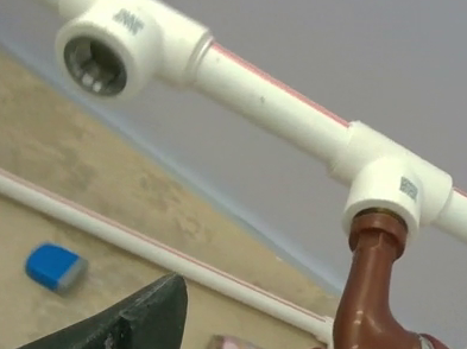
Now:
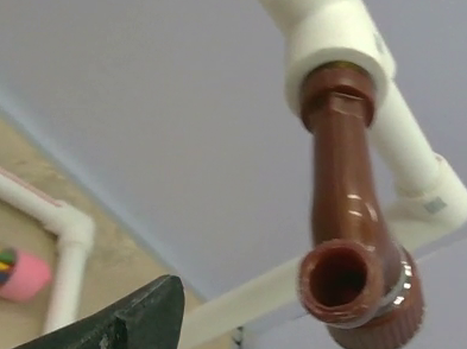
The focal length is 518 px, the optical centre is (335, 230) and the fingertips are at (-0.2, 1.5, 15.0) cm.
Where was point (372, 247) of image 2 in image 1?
[354, 346]
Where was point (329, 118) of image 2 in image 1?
[357, 253]
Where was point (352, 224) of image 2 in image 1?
[354, 330]
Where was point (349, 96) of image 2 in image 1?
[376, 233]
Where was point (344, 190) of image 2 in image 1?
[353, 307]
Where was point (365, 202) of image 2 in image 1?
[366, 314]
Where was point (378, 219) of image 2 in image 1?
[376, 323]
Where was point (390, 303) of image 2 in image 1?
out of view
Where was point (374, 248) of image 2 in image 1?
[356, 347]
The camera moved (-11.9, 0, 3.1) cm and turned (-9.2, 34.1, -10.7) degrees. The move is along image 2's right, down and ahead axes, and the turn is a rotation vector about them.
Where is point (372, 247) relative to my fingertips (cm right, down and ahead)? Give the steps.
In image 1: (354, 346)
Lens distortion: small
With the camera's turn undone = (354, 346) rotated by (9.2, -34.1, 10.7) degrees = (-3, 241)
Parallax in x = -3 - 372 = -375 px
Pixels from centre = -3 - 335 = -338 px
Depth = (focal length * move right - pixels from centre * move ahead) / parallax = (518 * (-11.9) - (-338) * 3.1) / (-375) = (-6164.2 - (-1047.8)) / (-375) = -5116.4 / (-375) = 13.6 cm
Right of the camera = (x - centre x) * depth / focal length = (372 - 335) * 13.6 / 518 = 1.0 cm
Down from the camera = (y - centre y) * depth / focal length = (247 - 230) * 13.6 / 518 = 0.4 cm
Offset = (right, down, depth) - fingertips = (1.0, 0.4, 13.6) - (-0.2, 1.5, 15.0) = (1.2, -1.1, -1.4) cm
Between the fingers? maybe
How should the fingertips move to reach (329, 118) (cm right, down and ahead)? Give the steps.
In image 1: (357, 253)
Lens distortion: small
With the camera's turn undone = (357, 253) rotated by (9.2, -34.1, 10.7) degrees = (19, 135)
Parallax in x = 19 - 329 = -310 px
Pixels from centre = 19 - 335 = -316 px
Depth = (focal length * move right - pixels from centre * move ahead) / parallax = (518 * (-11.9) - (-316) * 3.1) / (-310) = (-6164.2 - (-979.6)) / (-310) = -5184.6 / (-310) = 16.7 cm
Right of the camera = (x - centre x) * depth / focal length = (329 - 335) * 16.7 / 518 = -0.2 cm
Down from the camera = (y - centre y) * depth / focal length = (118 - 230) * 16.7 / 518 = -3.6 cm
Offset = (right, down, depth) - fingertips = (-0.2, -3.6, 16.7) - (-0.2, 1.5, 15.0) = (0.0, -5.1, 1.7) cm
Between the fingers? no
